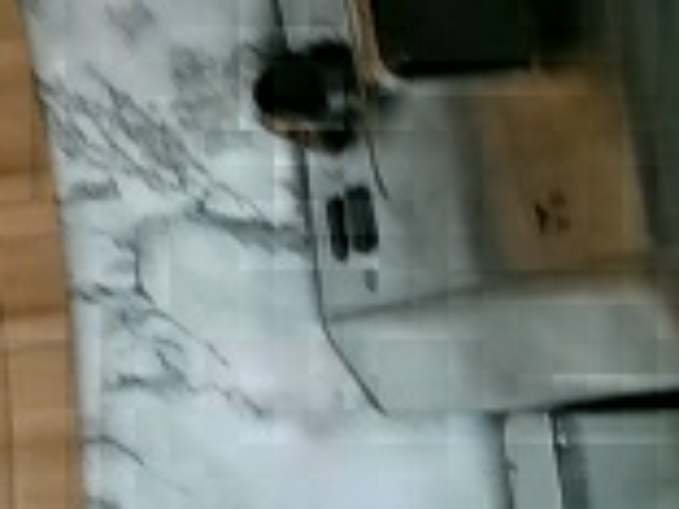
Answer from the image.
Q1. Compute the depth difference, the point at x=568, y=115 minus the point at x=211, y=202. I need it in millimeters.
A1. -135

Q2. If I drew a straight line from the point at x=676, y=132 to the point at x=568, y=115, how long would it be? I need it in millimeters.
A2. 19

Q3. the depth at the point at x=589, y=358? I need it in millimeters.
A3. 252

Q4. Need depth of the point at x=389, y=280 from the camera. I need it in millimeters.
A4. 302

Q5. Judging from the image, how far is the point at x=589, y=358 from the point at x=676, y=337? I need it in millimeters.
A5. 23

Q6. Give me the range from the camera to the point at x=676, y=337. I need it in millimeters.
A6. 233

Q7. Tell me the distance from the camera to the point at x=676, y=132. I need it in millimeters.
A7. 220

